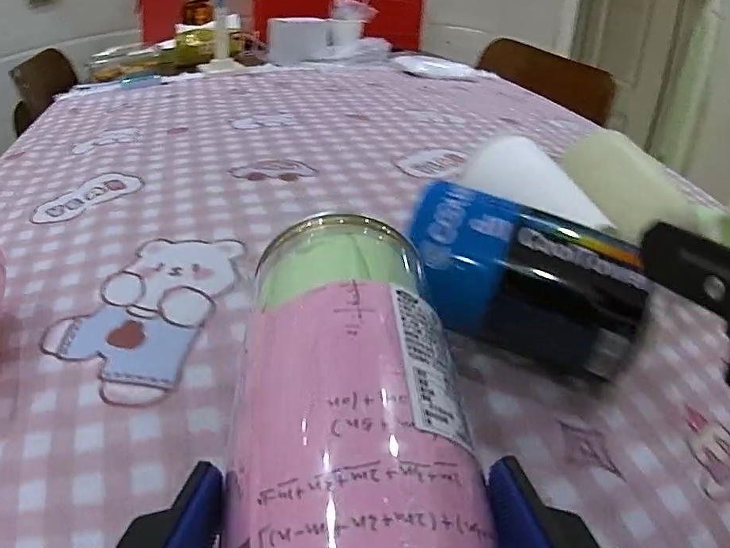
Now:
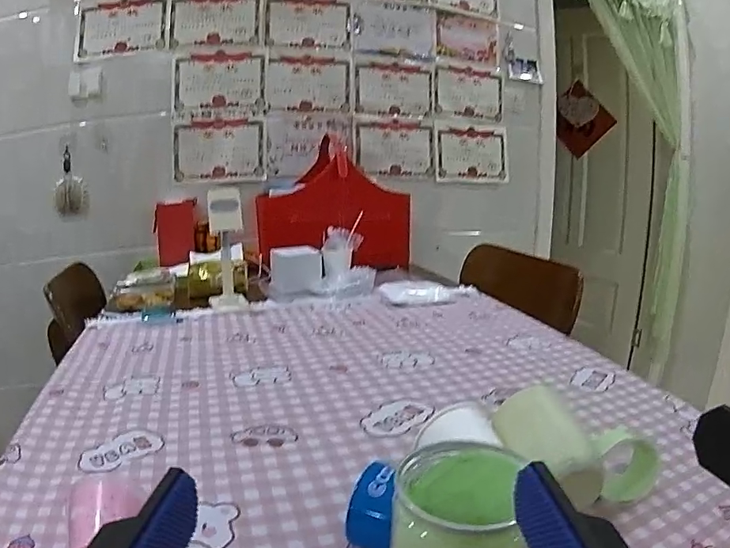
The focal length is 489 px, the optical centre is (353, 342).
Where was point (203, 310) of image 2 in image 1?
[192, 74]
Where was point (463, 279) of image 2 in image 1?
[481, 67]
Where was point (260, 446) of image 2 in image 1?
[269, 180]
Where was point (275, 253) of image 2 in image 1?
[275, 23]
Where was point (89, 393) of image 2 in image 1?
[53, 152]
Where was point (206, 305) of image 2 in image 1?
[194, 70]
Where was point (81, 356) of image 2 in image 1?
[47, 123]
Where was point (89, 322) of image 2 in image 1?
[60, 97]
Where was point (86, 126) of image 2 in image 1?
out of view
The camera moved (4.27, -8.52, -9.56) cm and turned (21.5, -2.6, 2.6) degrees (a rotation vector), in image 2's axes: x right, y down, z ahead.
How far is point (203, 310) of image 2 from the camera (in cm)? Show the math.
In image 1: (192, 74)
Lens distortion: too large to triangulate
Depth by eye ≈ 91.2 cm
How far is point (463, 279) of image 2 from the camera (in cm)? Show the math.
In image 1: (481, 67)
Lens distortion: too large to triangulate
Depth by eye ≈ 132.6 cm
